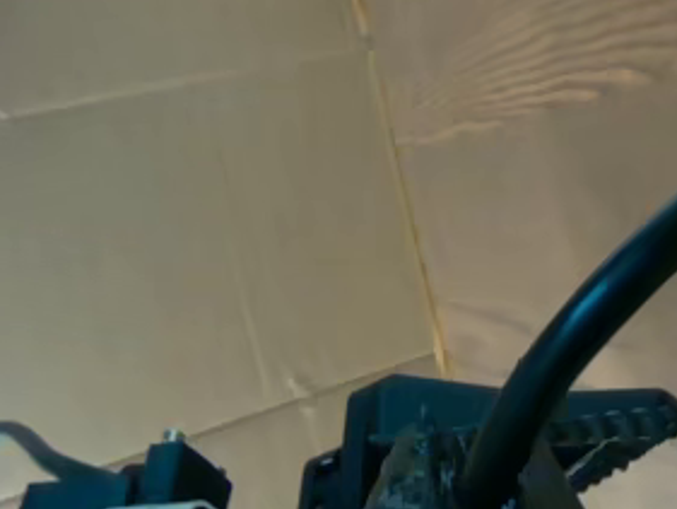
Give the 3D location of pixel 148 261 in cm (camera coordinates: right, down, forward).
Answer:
(-20.3, 0.6, 89.1)

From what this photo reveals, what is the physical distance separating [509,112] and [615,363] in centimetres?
22.0

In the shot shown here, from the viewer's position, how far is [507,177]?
2.208 feet

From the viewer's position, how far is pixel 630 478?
0.607 meters

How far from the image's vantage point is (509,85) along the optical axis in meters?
0.623

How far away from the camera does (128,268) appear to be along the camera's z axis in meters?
0.887

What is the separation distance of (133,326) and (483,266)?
38.7cm

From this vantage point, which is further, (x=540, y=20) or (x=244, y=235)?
(x=244, y=235)

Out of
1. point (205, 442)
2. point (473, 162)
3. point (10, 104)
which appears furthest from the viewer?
point (205, 442)

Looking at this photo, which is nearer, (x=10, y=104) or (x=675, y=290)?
(x=675, y=290)

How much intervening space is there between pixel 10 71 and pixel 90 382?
336 mm

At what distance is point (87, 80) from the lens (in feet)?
2.844

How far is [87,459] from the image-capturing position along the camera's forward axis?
2.921ft

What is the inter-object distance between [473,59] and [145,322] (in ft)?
1.516

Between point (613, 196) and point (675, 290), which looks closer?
point (675, 290)

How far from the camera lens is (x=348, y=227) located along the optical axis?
94.0 centimetres

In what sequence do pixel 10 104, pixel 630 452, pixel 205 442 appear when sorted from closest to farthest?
pixel 630 452, pixel 10 104, pixel 205 442

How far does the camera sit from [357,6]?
925 millimetres

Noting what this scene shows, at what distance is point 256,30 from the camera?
0.903m

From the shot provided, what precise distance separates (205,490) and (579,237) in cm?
46.2

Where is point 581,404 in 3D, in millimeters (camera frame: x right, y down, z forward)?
(63, 39, 199)

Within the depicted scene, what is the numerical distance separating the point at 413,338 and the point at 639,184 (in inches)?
20.14

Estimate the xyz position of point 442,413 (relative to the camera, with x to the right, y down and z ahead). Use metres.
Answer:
(0.028, 0.042, 0.208)
